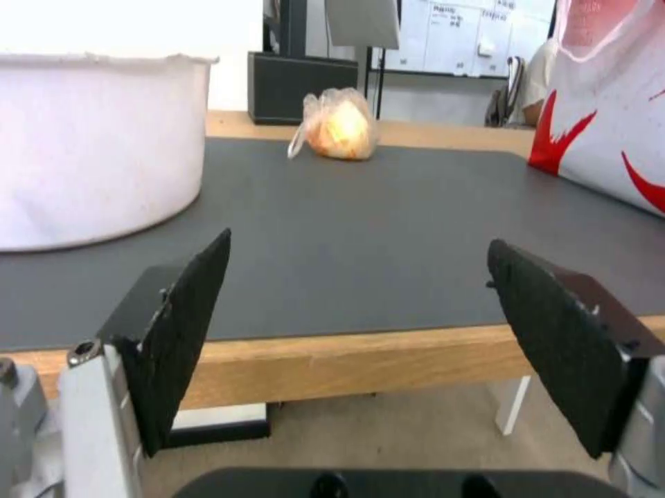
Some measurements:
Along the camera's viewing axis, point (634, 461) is 0.076 m out.
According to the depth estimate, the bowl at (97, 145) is 0.213 m from the camera.
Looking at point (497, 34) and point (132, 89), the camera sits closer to point (132, 89).
